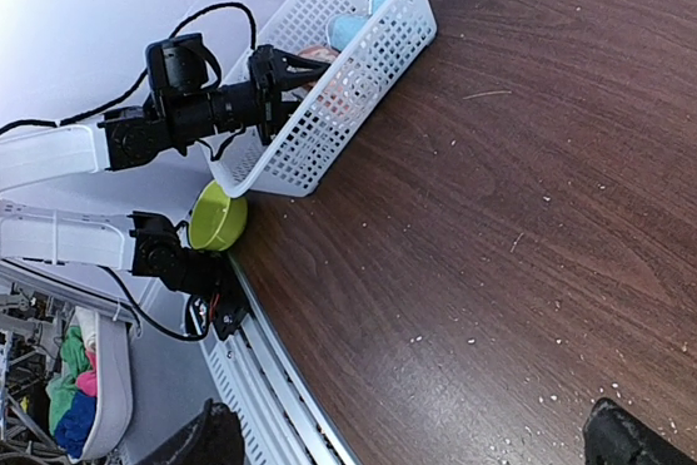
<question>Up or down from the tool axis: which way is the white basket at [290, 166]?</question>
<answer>down</answer>
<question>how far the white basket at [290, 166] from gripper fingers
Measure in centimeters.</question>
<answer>40.2 cm</answer>
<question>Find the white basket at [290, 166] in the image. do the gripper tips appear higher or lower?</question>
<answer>lower</answer>
